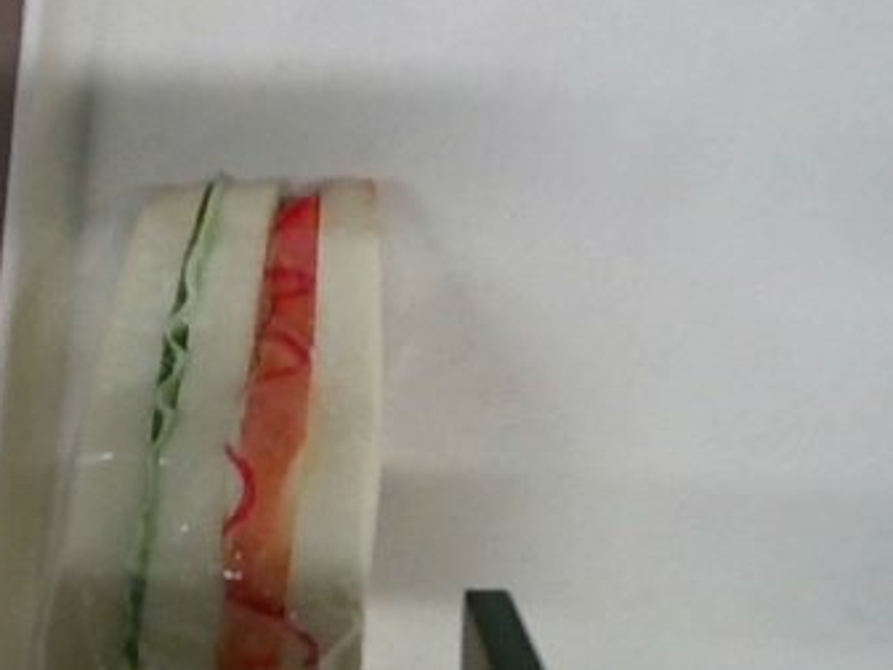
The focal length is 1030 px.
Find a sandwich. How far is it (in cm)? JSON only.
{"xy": [224, 463], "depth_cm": 16.7}
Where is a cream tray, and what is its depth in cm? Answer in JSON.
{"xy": [777, 224], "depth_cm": 20.6}
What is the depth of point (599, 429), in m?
0.216
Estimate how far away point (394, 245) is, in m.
0.210
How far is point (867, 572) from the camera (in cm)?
21.9
